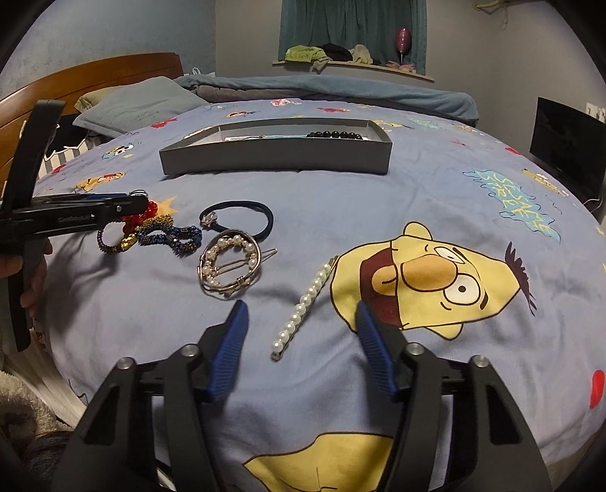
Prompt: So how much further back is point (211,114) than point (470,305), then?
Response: 664 mm.

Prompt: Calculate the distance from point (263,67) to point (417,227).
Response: 2566 mm.

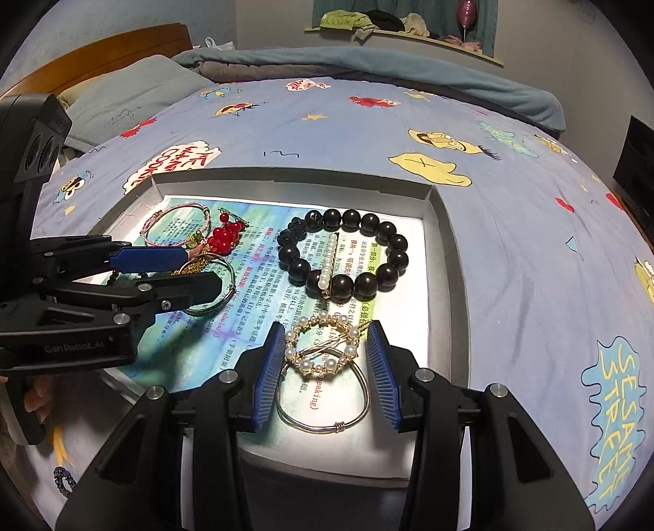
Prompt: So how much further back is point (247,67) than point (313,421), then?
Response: 694 mm.

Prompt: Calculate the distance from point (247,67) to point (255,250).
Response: 1092 mm.

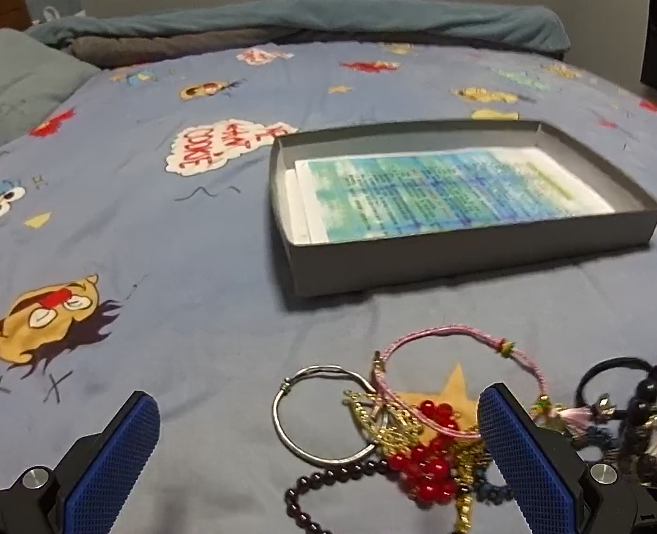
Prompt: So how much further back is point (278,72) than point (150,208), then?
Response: 415 mm.

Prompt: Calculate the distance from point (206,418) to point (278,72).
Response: 738 mm.

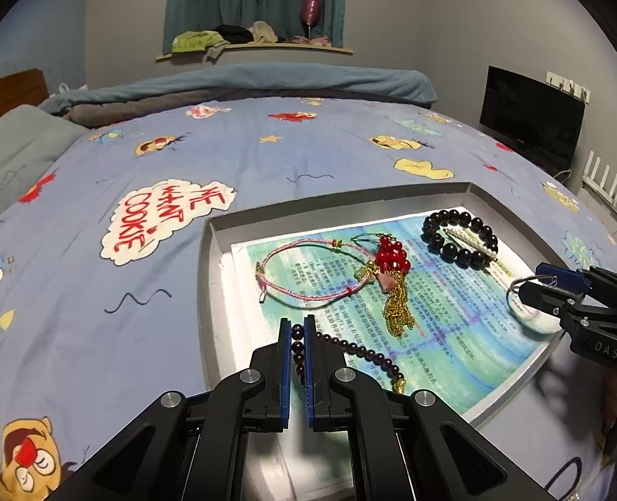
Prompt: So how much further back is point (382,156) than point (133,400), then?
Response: 287 mm.

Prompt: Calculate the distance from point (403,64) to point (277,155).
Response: 2439 mm.

